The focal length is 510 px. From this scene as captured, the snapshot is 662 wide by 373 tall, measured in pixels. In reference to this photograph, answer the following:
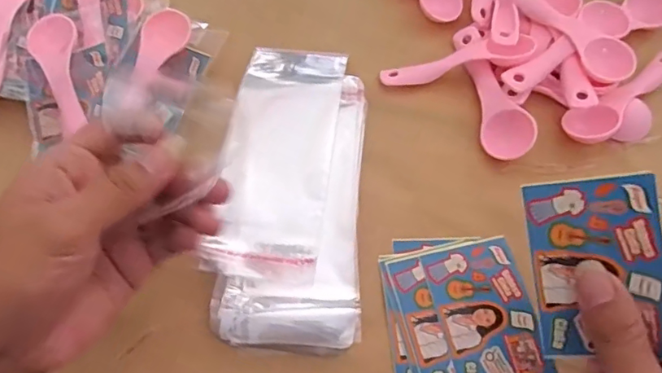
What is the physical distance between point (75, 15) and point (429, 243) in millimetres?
309

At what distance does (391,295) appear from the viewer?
0.321 m

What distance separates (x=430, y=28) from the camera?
405mm

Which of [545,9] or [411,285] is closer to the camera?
[411,285]

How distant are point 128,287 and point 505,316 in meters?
0.224

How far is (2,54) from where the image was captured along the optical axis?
372mm

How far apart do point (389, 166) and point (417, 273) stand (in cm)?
7.7

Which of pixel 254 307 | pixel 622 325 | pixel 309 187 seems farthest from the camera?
pixel 309 187

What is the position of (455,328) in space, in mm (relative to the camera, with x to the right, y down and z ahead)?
(76, 87, 313)

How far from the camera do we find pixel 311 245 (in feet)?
1.065

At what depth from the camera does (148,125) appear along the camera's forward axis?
0.276 meters

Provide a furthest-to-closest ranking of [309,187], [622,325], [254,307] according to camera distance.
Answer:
1. [309,187]
2. [254,307]
3. [622,325]

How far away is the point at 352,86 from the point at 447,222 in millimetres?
116

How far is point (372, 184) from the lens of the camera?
0.351 metres

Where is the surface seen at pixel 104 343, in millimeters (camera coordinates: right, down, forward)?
(-139, 96, 314)

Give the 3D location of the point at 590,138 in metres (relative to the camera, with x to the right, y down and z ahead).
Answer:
(0.176, -0.032, 0.347)

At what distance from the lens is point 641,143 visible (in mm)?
359

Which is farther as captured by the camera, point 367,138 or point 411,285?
point 367,138

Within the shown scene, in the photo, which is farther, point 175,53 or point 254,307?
point 175,53

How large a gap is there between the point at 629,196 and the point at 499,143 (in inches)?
4.64

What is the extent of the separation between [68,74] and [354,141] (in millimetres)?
208

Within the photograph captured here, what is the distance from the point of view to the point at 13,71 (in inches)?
14.62

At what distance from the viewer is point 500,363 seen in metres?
0.306
